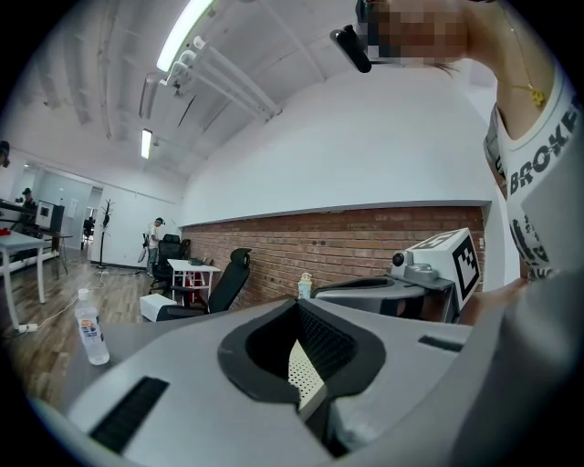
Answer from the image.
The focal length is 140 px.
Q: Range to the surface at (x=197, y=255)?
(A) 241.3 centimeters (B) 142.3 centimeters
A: A
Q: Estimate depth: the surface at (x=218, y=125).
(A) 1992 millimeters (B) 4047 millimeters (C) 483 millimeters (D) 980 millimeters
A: A
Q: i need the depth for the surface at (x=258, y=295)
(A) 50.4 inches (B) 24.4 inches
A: A
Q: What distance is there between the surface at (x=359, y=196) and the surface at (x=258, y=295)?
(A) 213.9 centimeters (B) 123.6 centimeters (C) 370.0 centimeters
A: B
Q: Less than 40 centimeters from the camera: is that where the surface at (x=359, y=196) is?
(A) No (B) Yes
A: A
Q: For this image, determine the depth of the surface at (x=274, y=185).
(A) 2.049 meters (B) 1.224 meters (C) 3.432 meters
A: B
